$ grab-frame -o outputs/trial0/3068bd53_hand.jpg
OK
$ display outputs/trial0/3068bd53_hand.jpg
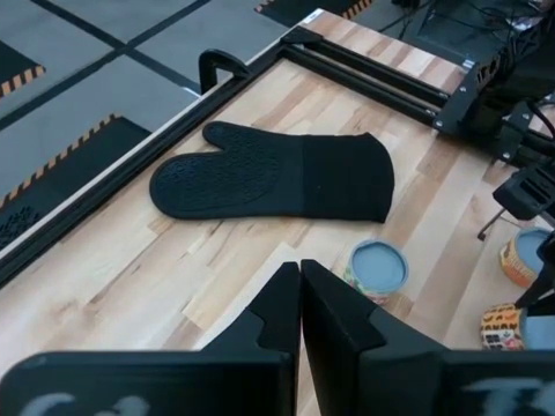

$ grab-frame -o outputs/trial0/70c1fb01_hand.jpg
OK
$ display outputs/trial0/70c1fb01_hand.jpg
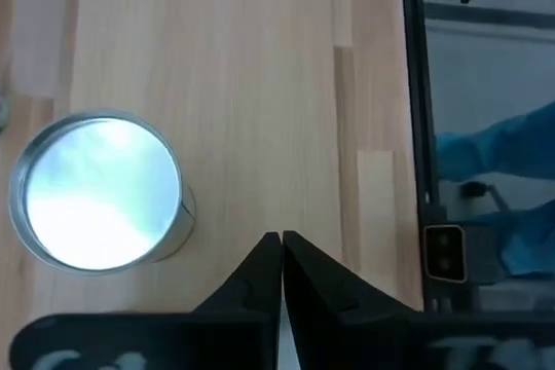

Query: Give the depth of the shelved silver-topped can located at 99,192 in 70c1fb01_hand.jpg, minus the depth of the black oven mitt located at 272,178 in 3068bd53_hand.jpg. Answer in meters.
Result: -0.394 m
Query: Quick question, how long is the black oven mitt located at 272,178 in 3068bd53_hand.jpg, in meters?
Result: 0.336 m
